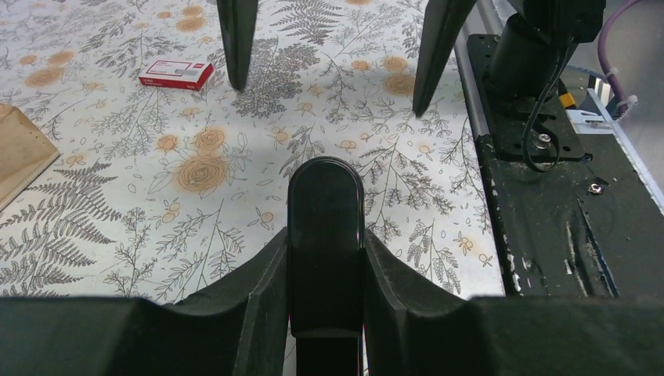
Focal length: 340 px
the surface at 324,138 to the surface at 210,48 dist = 21.7 centimeters
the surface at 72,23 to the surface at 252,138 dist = 36.9 centimeters
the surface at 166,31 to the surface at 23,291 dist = 35.4 centimeters
